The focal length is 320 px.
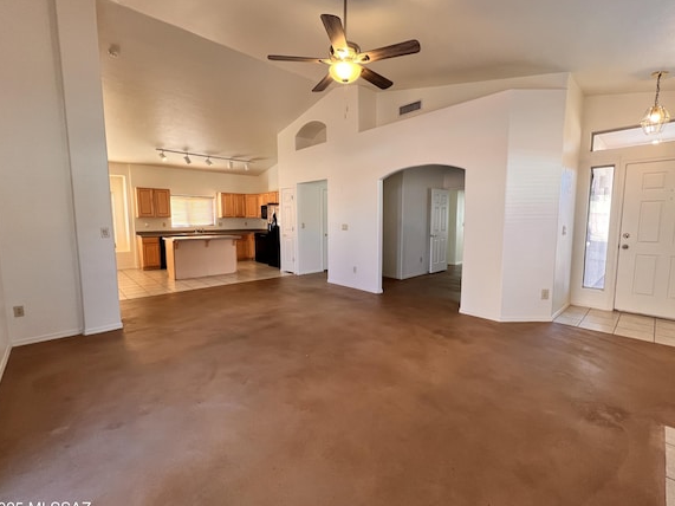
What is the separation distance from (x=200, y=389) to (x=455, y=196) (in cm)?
711

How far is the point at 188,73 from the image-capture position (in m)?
4.82

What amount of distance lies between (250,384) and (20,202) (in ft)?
9.97

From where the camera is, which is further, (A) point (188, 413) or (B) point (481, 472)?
(A) point (188, 413)

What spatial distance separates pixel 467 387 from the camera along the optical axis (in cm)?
251

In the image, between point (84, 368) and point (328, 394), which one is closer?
point (328, 394)

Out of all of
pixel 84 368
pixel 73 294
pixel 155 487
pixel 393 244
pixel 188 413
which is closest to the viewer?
pixel 155 487

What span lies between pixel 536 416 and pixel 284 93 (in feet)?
19.4

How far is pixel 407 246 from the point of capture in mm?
6682

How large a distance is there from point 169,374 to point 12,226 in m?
2.30

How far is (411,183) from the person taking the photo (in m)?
6.51

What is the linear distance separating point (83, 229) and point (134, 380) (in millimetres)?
1936

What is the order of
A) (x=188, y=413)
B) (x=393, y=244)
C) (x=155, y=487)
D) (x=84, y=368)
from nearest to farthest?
(x=155, y=487) < (x=188, y=413) < (x=84, y=368) < (x=393, y=244)

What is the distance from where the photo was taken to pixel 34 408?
2380mm

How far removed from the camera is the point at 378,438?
1968mm

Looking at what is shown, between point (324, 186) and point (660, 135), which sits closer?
point (660, 135)

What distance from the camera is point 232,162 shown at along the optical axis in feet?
30.0

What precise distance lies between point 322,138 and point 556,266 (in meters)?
5.54

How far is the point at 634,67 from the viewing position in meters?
3.33

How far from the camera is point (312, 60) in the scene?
280 cm

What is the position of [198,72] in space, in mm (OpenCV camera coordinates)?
(-2055, -2681, 4819)

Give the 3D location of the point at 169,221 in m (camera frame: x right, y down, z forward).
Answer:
(-4.62, -0.87, 9.07)

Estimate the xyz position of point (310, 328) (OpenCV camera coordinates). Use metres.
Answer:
(-0.32, 0.92, 3.93)
